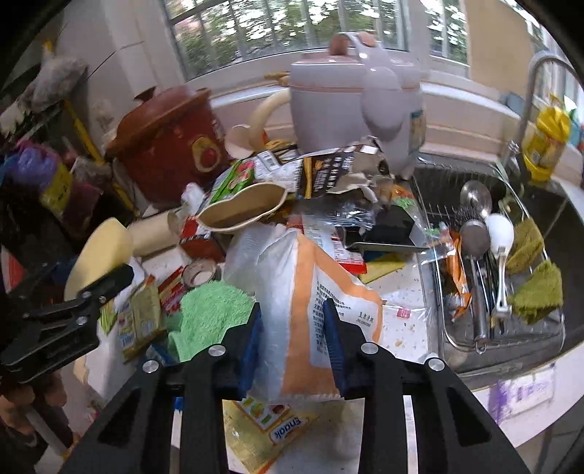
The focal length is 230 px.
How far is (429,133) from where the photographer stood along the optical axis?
1.269ft

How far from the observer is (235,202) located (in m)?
0.226

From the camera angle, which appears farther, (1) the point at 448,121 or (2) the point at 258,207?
(1) the point at 448,121

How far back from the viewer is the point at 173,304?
25.5 cm

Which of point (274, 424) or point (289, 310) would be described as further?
point (274, 424)

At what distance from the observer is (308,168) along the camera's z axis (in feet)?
0.741

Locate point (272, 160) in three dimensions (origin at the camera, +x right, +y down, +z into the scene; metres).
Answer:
(-0.029, -0.125, 0.283)

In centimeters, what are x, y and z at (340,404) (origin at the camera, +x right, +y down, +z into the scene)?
(4.3, 14.0, 17.0)

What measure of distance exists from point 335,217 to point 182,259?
0.237 meters

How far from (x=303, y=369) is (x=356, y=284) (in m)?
0.075

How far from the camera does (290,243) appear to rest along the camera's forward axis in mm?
124

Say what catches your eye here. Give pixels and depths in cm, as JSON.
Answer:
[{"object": "fluffy green cloth", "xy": [208, 313], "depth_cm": 18.6}, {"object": "worktop", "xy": [406, 286], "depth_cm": 22.8}]

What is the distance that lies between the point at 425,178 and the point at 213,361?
448 mm

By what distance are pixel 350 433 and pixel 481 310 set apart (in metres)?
0.196

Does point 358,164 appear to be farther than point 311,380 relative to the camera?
Yes

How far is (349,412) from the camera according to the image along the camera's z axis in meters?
0.164

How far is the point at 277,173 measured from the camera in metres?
0.245

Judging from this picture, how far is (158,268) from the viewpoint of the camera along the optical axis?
31.3 centimetres
